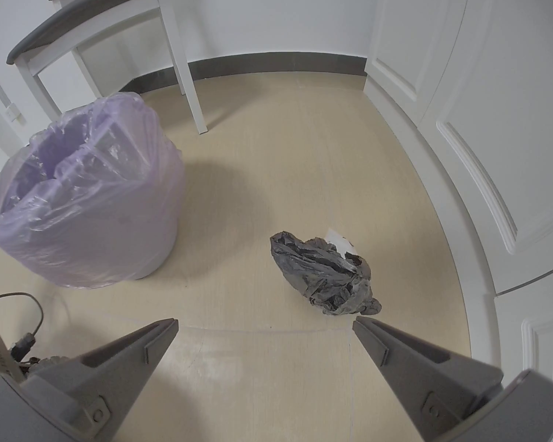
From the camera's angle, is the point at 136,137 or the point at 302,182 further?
the point at 302,182

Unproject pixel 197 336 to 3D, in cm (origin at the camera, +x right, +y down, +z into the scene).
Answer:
(-12.1, 17.9, 25.1)

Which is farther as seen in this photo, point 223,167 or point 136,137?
point 223,167

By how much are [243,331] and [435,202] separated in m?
0.48

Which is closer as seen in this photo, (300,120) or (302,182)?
(302,182)

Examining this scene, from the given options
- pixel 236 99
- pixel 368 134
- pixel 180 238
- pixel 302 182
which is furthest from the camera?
pixel 236 99

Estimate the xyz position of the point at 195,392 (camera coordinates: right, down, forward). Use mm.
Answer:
(-117, 256, 206)

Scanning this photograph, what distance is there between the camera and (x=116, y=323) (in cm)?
24.7

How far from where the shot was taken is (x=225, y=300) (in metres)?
0.28

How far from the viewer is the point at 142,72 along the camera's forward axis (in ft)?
2.15

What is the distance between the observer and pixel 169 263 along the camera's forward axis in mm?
312

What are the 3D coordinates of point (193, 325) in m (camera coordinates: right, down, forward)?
(-0.130, 0.165, 0.260)

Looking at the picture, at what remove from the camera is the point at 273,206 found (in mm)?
373

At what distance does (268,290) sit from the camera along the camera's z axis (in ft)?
0.96

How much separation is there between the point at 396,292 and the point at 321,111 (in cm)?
54.8

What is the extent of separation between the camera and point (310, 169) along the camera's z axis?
1.392 feet

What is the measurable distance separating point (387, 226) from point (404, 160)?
0.772 ft

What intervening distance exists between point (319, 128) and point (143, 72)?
0.90 metres

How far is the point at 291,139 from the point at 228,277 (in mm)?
373

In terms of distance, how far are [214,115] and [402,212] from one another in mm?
598

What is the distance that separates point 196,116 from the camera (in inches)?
18.01

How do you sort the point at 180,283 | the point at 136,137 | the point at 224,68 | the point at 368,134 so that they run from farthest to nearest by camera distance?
the point at 224,68 > the point at 368,134 > the point at 180,283 > the point at 136,137

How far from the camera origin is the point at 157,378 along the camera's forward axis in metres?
0.21
